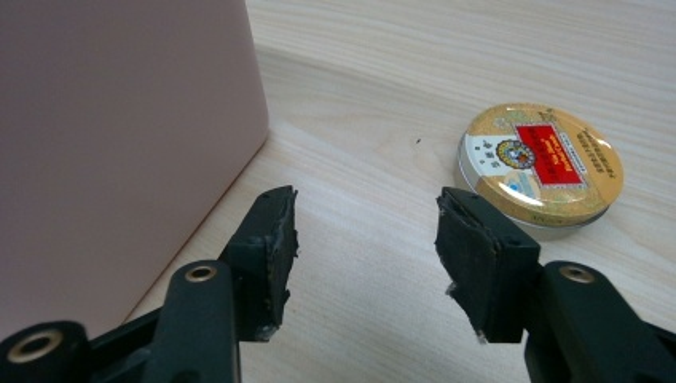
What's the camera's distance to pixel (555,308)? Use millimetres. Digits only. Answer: 60
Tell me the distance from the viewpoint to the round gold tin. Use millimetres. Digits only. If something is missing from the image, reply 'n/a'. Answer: 156
